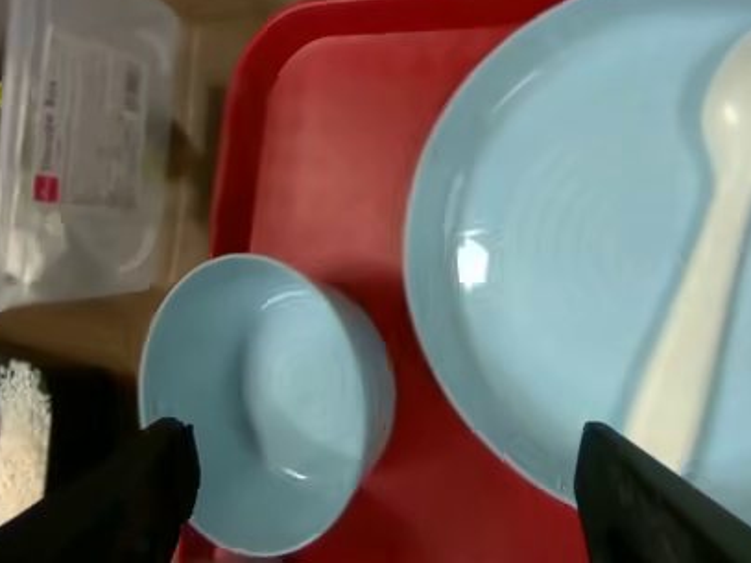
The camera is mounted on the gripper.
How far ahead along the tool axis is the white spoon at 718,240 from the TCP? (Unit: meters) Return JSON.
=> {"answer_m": 0.108}
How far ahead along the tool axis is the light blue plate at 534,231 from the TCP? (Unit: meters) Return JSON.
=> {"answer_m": 0.139}
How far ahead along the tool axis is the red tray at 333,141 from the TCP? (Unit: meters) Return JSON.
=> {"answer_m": 0.203}
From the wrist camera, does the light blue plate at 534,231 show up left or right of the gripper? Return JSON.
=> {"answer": "right"}
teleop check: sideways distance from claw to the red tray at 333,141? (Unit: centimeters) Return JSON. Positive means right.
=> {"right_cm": -2.3}
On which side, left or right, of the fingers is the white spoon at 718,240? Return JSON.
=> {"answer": "right"}
